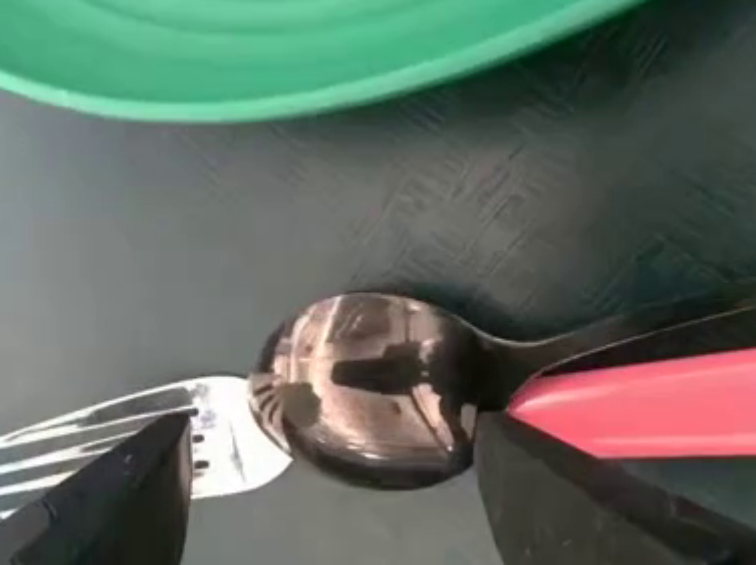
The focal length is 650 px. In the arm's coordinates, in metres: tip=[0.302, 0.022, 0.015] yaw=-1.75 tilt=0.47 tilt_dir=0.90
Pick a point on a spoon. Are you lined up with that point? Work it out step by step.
Spoon: pixel (369, 385)
Going straight down, the gripper lands at: (366, 428)
Error right in the picture ≈ 0.001 m
Error up in the picture ≈ 0.008 m
Picture right, in the arm's axes = (cos(yaw), sin(yaw)) = (cos(-1.75), sin(-1.75)) = (-0.178, -0.984)
Picture up, in the arm's axes = (-sin(yaw), cos(yaw)) = (0.984, -0.178)
Move = error right × picture right + error up × picture up = 0.001 × (-0.178, -0.984) + 0.008 × (0.984, -0.178) = (0.008, -0.002) m
New position = tip + move = (0.302, 0.022) + (0.008, -0.002) = (0.310, 0.020) m
Distance to move = √(0.008² + (-0.002)²) = 0.008 m
Lined up (within 0.02 m)? 0.008 < 0.02, so yes
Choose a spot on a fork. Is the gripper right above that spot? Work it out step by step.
Fork: pixel (736, 391)
Going straight down, the gripper lands at: (366, 428)
Error right in the picture ≈ 0.057 m
Error up in the picture ≈ 0.011 m
Picture right, in the arm's axes = (cos(yaw), sin(yaw)) = (cos(-1.75), sin(-1.75)) = (-0.178, -0.984)
Picture up, in the arm's axes = (-sin(yaw), cos(yaw)) = (0.984, -0.178)
Move = error right × picture right + error up × picture up = 0.057 × (-0.178, -0.984) + 0.011 × (0.984, -0.178) = (0.001, -0.058) m
New position = tip + move = (0.302, 0.022) + (0.001, -0.058) = (0.303, -0.036) m
Distance to move = √(0.001² + (-0.058)²) = 0.058 m
Lined up (within 0.02 m)? 0.058 ≥ 0.02, so no
